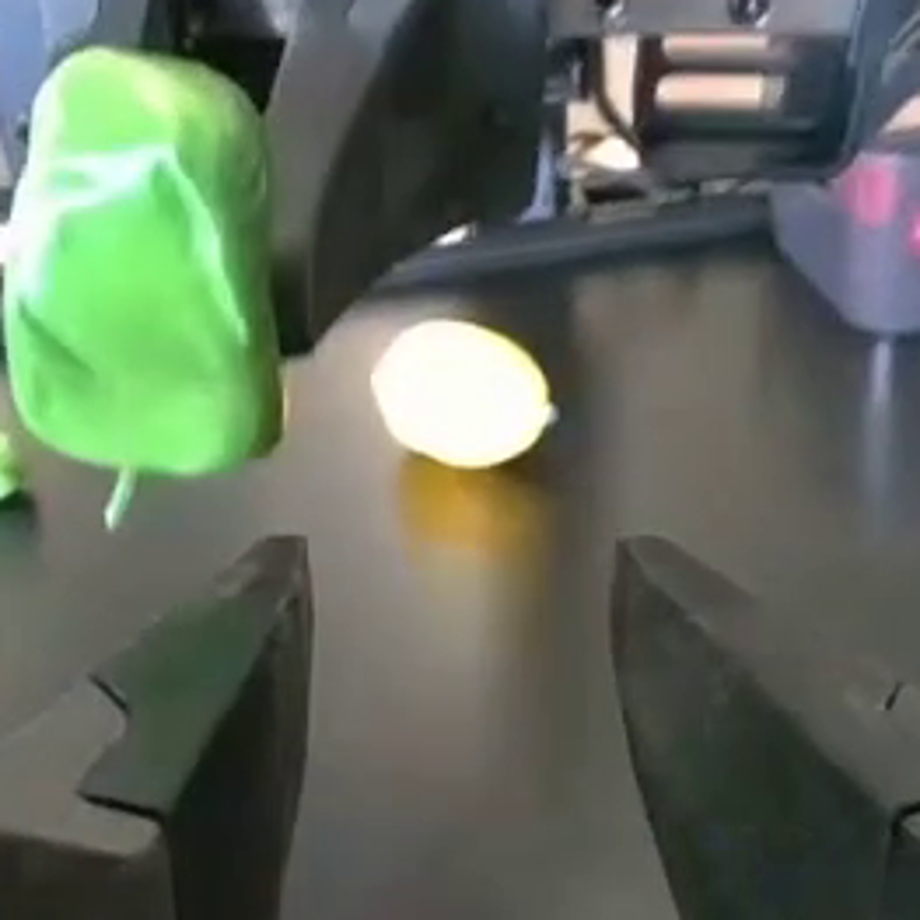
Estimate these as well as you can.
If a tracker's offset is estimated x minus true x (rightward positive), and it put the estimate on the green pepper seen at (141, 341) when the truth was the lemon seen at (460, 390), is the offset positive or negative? Negative
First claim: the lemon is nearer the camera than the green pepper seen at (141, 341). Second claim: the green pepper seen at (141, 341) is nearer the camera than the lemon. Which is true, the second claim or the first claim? The second claim
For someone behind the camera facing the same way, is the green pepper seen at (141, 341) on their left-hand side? Yes
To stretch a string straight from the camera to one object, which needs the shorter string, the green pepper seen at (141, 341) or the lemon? The green pepper
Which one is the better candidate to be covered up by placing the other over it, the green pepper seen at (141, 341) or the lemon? The green pepper
